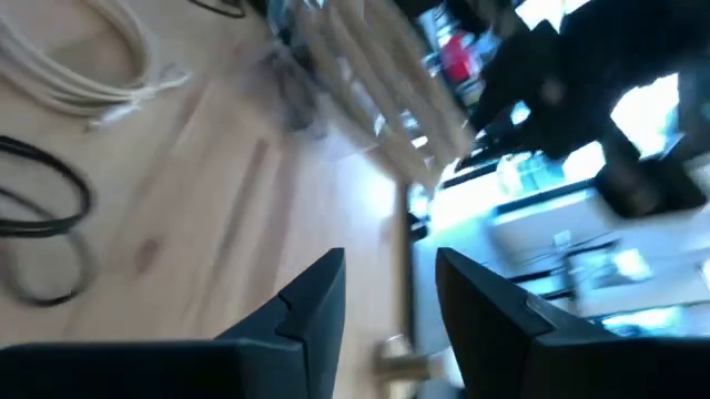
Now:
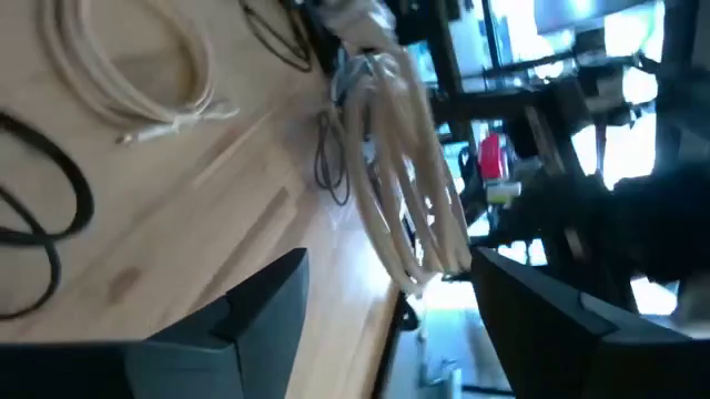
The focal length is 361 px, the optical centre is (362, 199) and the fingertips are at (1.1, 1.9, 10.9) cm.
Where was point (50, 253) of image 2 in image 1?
[71, 236]
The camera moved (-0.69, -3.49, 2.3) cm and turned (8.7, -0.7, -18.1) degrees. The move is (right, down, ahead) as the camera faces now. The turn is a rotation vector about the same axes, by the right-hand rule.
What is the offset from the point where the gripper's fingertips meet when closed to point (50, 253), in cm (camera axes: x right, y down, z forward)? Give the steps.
In image 1: (71, 236)
Lens distortion: small
Without the rotation = (71, 236) rotated by (-8.7, 0.7, 18.1) degrees = (70, 198)
Shift in y = 198 - 253 = -55 px
Pixels from centre = 198 - 199 = -1 px
Depth = (focal length * move down - pixels from centre * move ahead) / shift = (361 * (-3.49) - (-1) * 2.3) / (-55) = (-1259.89 - (-2.3)) / (-55) = -1257.59 / (-55) = 22.9 cm
Right of the camera ~ -20.1 cm
Down from the camera ~ 3.5 cm
Offset = (right, down, depth) - fingertips = (-20.1, 3.5, 22.9) - (1.1, 1.9, 10.9) = (-21.2, 1.6, 12.0) cm
Between the fingers? no
